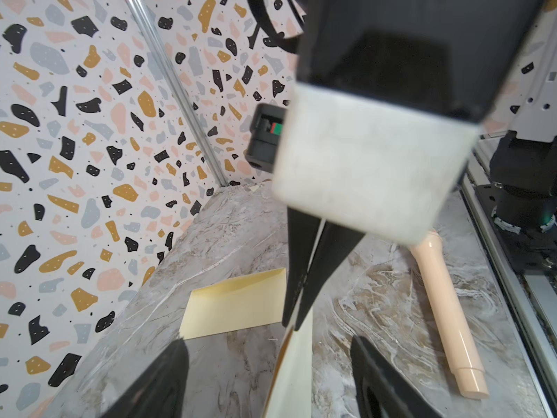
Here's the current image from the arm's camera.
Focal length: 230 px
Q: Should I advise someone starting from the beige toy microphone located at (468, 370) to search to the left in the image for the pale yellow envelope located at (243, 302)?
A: yes
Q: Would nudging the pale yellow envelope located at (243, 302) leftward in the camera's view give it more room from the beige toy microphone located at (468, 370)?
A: yes
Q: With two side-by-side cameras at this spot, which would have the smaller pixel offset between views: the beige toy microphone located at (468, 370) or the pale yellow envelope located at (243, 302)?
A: the pale yellow envelope
